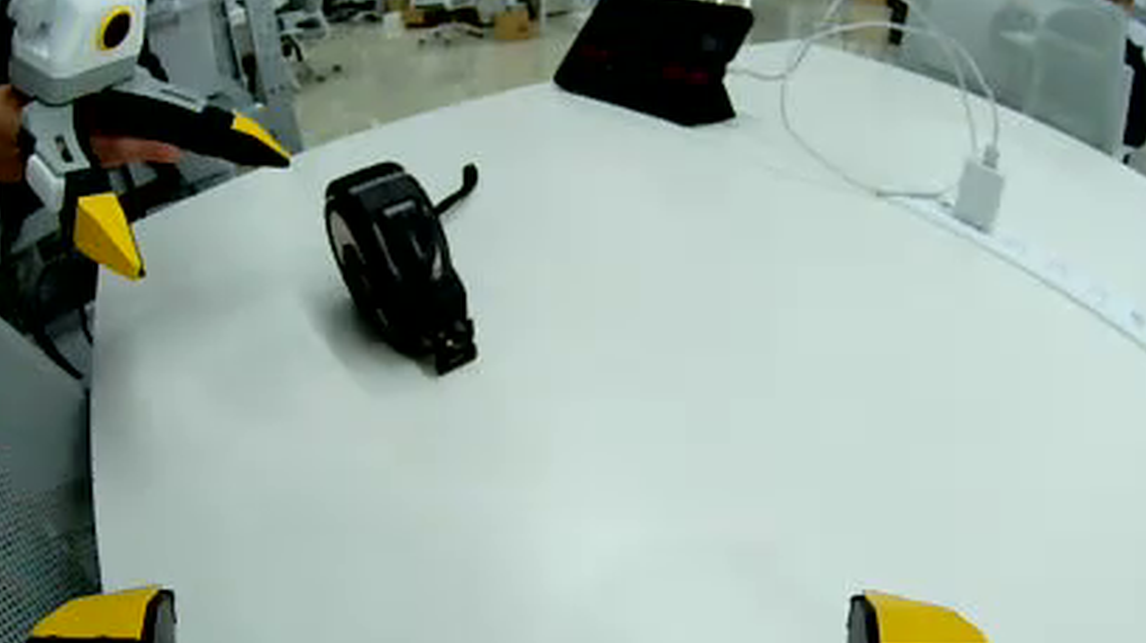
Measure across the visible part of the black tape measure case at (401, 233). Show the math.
Physical size ≈ 9.3 cm
Endpoints: (401, 167), (401, 349)
Size in pixels = 349 - 167 = 182 px
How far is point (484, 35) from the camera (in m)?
4.04
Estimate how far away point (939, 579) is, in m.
0.17
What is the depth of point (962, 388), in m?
0.24
